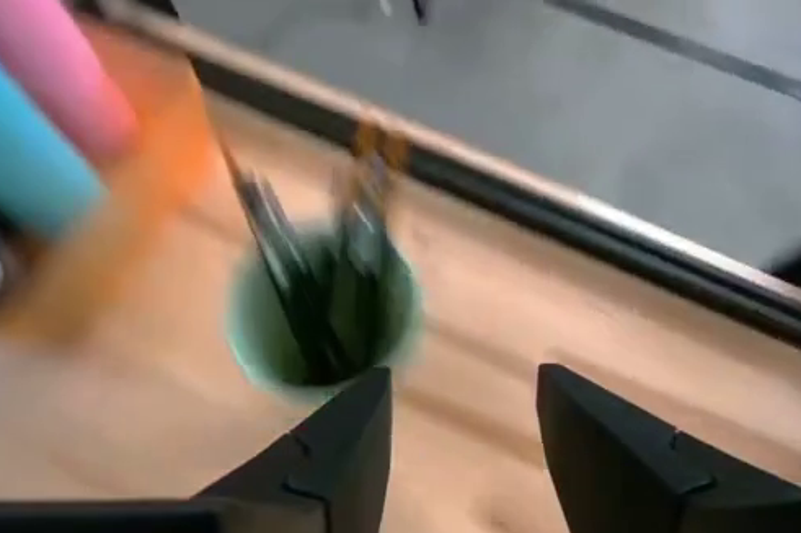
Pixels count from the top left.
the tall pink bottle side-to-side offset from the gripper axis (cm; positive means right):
-21.4
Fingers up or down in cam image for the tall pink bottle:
up
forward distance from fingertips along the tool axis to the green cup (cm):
11.4
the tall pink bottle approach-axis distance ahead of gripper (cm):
20.2
